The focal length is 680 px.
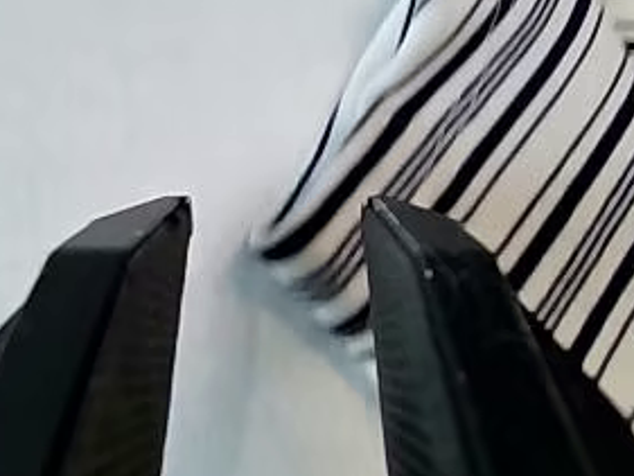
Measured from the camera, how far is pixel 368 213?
0.309 feet

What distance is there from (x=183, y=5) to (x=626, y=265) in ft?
0.370

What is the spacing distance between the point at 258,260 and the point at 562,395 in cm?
7.7

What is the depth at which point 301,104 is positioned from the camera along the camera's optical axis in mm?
144

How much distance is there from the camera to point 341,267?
131 millimetres

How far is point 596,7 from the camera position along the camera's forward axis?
17.1 cm

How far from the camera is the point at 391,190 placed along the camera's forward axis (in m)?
0.135

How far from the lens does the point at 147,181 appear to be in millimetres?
128

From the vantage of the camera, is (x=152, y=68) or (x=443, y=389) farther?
(x=152, y=68)

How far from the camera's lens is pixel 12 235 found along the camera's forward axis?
0.119 m

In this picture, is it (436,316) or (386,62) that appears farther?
(386,62)

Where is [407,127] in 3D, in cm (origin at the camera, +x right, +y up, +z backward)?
(1.8, 2.3, -13.8)

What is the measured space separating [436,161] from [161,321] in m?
0.074

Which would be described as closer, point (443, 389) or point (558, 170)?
point (443, 389)

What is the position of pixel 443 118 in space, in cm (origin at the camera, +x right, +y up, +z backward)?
(2.6, 2.5, -14.1)

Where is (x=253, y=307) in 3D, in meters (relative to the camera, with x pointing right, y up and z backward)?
(-0.012, -0.013, -0.130)

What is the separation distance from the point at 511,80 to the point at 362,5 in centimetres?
3.8

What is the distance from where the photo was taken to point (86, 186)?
125mm

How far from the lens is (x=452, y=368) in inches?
2.52

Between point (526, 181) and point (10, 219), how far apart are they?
0.104 m
